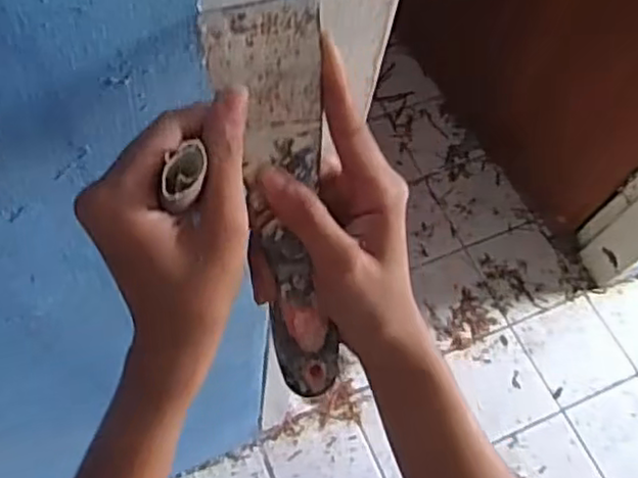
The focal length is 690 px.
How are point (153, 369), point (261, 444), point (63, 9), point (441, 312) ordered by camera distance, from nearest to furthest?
point (63, 9)
point (153, 369)
point (261, 444)
point (441, 312)

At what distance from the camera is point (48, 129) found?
288 mm

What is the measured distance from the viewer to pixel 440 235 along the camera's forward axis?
1.63 m

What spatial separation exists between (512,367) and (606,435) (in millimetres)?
222

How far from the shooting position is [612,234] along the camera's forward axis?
1531 millimetres

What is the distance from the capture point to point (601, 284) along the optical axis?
5.329 feet

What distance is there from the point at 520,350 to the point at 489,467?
1.23 meters

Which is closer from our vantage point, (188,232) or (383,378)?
(188,232)

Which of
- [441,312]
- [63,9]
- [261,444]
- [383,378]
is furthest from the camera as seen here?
[441,312]

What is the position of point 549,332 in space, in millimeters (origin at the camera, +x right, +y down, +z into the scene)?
(511, 205, 1588)

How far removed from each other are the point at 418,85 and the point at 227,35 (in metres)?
1.52

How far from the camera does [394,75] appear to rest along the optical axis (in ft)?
5.71

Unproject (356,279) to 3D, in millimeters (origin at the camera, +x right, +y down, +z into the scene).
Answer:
(16, 17, 308)

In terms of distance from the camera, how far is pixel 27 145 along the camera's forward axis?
292mm

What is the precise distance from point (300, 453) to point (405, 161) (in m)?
0.73

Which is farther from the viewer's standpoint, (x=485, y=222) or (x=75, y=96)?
(x=485, y=222)

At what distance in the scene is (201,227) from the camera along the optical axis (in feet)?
0.91

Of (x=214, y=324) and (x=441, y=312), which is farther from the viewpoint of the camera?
(x=441, y=312)

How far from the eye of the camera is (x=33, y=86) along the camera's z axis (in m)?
0.26

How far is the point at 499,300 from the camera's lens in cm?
160.3

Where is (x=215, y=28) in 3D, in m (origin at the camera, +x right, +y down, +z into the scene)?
(-0.041, -0.084, 0.266)

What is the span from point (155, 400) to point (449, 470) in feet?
0.57

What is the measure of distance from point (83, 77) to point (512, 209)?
4.950 ft
